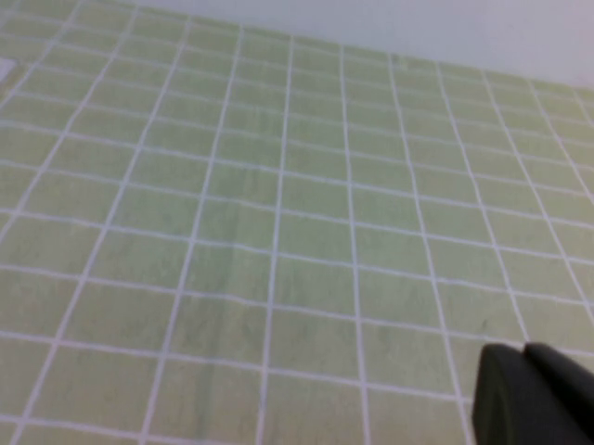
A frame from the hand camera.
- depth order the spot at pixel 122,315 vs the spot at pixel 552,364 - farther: the spot at pixel 122,315
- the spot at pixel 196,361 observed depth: 10.4 in
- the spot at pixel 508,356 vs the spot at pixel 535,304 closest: the spot at pixel 508,356
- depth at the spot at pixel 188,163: 14.7 in
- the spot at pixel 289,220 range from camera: 13.8 in
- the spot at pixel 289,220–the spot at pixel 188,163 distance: 3.1 in
